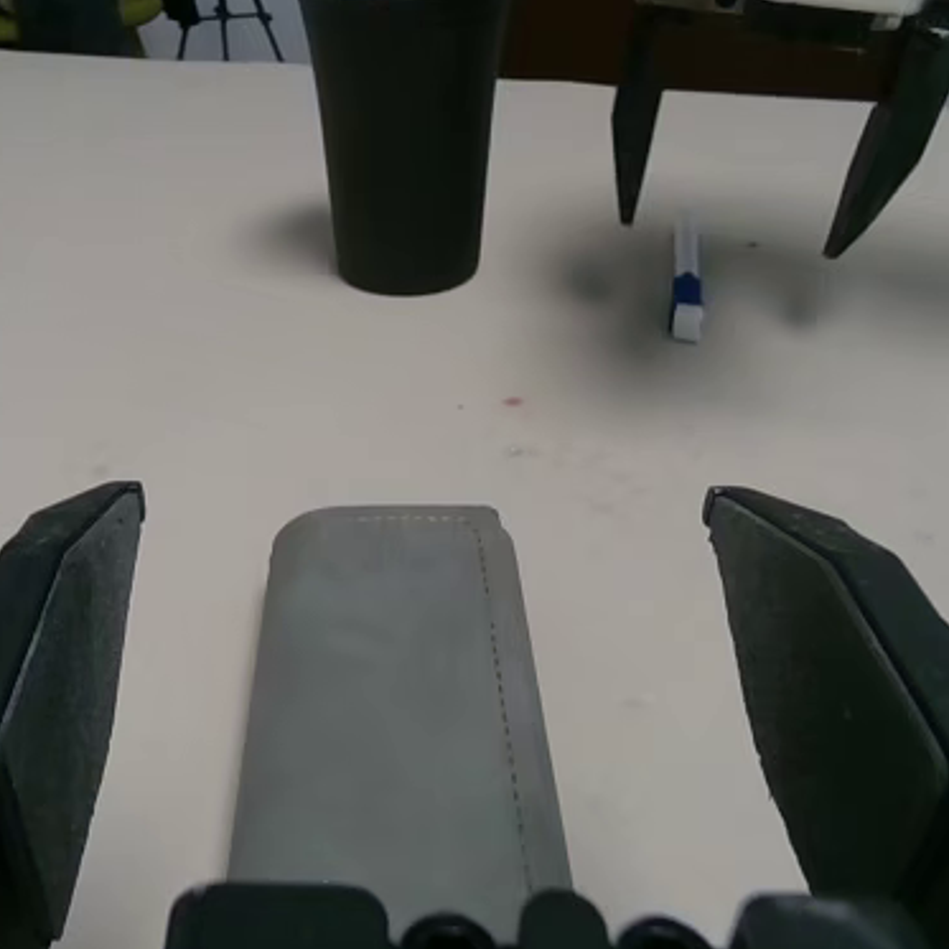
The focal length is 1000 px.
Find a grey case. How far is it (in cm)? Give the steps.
Location: (398, 777)
Endpoints: (249, 711), (542, 725)
Size in the image = √((542 - 249)² + (725 - 711)²) = 293 px
True size ≈ 5.6 cm
Depth = focal length · true size / size in the image = 1000 · 5.6 / 293 = 19.1 cm
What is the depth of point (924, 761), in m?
0.076
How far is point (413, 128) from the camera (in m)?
0.366
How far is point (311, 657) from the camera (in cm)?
20.2
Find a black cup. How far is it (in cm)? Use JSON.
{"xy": [405, 59], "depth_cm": 34.9}
